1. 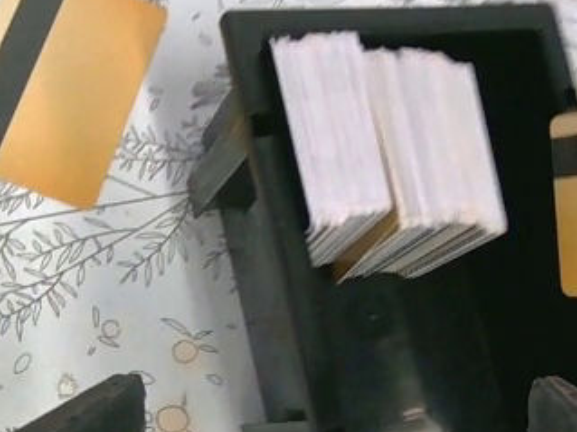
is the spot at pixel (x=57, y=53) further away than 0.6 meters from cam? No
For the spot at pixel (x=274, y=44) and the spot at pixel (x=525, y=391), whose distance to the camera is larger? The spot at pixel (x=525, y=391)
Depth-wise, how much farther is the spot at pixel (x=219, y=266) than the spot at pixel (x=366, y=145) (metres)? 0.069 meters
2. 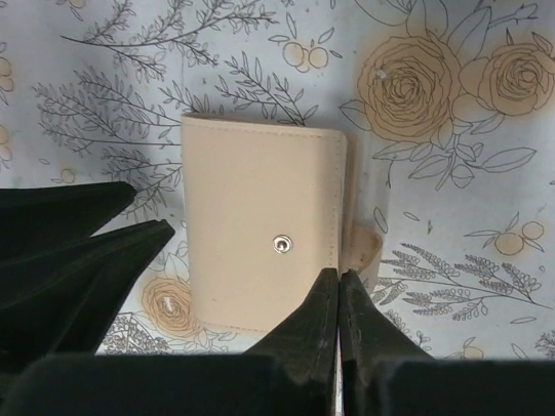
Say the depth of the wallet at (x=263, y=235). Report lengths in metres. 0.200 meters
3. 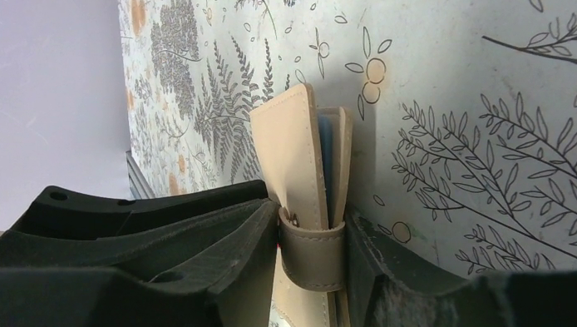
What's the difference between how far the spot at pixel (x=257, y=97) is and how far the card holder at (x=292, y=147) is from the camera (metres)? 0.068 meters
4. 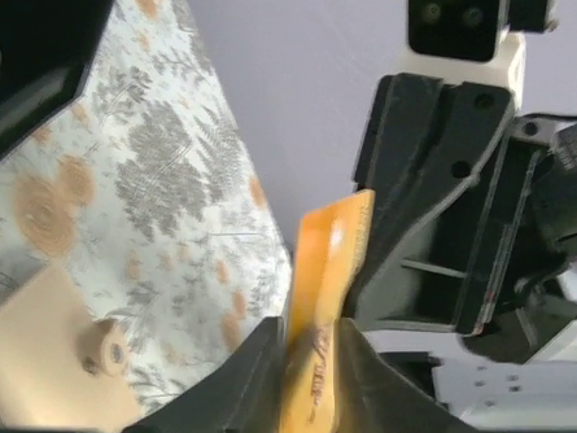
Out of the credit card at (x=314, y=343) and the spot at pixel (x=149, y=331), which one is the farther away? The spot at pixel (x=149, y=331)
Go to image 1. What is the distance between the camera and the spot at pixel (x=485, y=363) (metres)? 0.309 meters
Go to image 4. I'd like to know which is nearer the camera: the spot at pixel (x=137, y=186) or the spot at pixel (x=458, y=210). The spot at pixel (x=458, y=210)
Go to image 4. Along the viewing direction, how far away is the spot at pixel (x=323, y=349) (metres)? 0.135 meters
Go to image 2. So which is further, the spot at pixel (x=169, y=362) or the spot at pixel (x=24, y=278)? The spot at pixel (x=24, y=278)
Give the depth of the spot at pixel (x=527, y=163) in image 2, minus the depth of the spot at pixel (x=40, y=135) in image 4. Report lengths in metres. -0.159 meters
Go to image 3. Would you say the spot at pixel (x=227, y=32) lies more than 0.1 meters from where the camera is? Yes
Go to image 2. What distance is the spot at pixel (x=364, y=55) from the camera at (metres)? 0.174 meters
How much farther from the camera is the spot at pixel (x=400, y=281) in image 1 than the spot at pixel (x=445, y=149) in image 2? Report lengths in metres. 0.134 meters
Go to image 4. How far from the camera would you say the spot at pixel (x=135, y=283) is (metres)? 0.367 meters
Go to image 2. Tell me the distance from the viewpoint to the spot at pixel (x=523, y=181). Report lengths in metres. 0.166 meters
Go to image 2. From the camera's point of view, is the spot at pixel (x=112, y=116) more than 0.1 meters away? Yes
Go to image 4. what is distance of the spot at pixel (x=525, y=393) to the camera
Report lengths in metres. 0.443 meters
